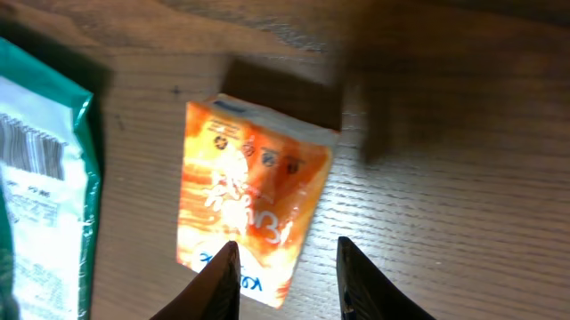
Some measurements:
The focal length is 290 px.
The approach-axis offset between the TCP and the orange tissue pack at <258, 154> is 1 cm.
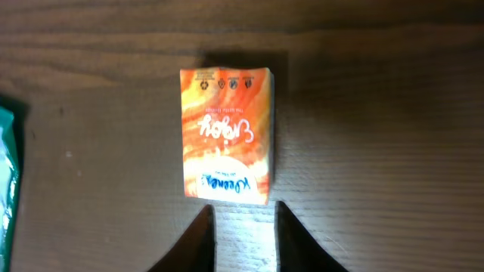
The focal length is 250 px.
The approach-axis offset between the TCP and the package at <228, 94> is 6 cm.
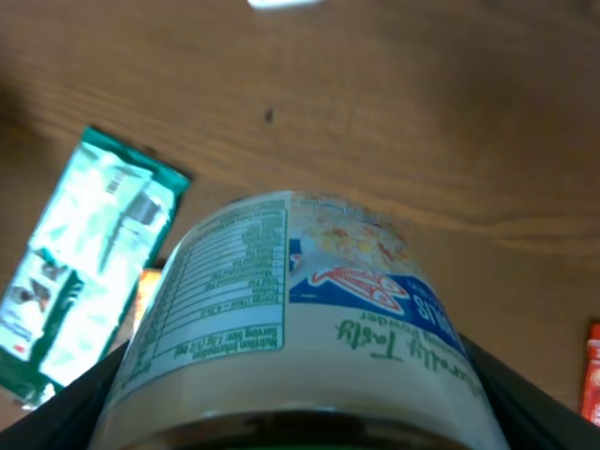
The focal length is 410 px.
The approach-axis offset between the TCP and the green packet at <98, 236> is 30 cm.
